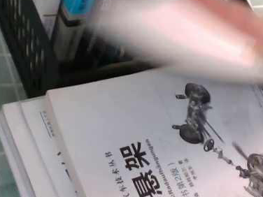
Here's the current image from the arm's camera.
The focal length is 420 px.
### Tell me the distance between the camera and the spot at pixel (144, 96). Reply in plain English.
It's roughly 39.2 cm from the lens.

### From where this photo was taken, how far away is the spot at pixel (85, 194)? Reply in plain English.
About 32.7 cm from the camera.

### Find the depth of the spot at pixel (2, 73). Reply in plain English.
Looks like 49.0 cm.

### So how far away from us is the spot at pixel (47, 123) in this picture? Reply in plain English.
It's 36.1 cm away.

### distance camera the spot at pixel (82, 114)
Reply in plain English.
Somewhere near 36.1 cm.

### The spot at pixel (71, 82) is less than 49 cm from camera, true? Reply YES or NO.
YES

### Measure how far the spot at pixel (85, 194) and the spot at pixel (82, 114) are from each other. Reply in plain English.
Around 7.1 cm, point to point.

